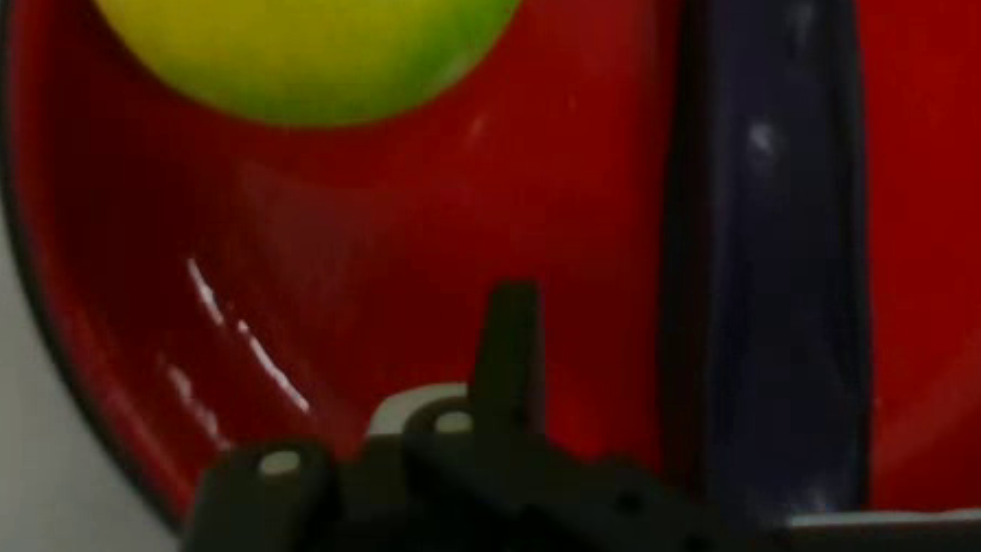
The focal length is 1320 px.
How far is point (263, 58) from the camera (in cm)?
22.7
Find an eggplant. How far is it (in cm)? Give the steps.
Location: (763, 263)
Edges: (677, 77), (859, 77)
Size in pixels = 859 − 677 = 182 px
Actual size ≈ 3.5 cm
Depth = focal length × actual size ÷ size in pixels = 1320 × 3.5 ÷ 182 = 25.4 cm
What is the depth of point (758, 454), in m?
0.237
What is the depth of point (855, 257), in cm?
25.0
